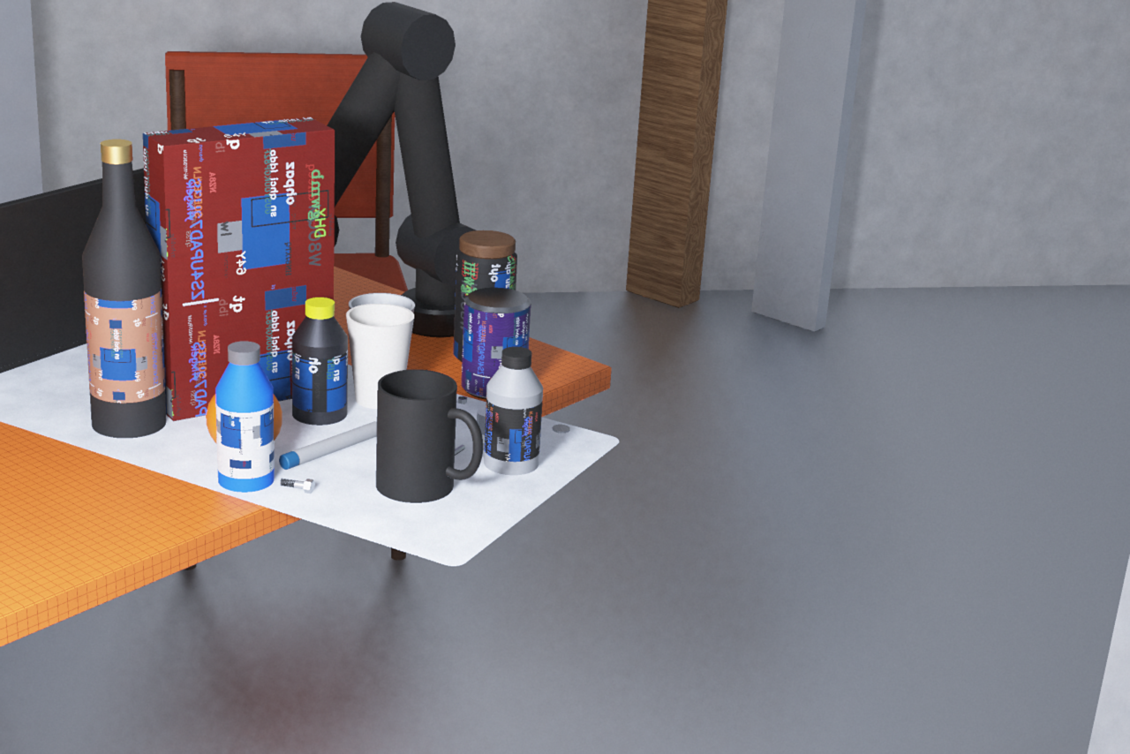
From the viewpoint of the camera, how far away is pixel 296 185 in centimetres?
173.8

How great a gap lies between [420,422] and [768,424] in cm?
224.9

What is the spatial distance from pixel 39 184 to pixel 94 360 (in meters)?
1.87

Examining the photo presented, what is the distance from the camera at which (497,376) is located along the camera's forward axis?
1665 millimetres

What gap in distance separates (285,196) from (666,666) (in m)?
1.33

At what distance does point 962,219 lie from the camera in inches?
182.81

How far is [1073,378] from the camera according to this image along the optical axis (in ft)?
13.52

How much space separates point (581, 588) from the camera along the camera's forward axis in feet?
9.90

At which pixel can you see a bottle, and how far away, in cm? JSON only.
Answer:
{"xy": [513, 415], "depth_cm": 165.9}

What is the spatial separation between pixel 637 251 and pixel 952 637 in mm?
1787

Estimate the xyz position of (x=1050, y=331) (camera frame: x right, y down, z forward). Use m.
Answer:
(1.292, -0.121, 4.426)

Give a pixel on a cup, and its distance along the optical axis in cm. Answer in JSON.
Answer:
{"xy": [377, 346], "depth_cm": 178.0}

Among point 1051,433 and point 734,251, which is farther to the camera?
point 734,251

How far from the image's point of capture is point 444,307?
6.635 ft

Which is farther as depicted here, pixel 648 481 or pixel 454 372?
pixel 648 481

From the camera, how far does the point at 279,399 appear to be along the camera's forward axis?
1819 mm

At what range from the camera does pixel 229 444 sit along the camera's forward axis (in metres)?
1.60

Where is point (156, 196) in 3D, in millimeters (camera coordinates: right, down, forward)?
(-412, -182, 1680)

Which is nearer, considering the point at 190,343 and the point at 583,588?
the point at 190,343
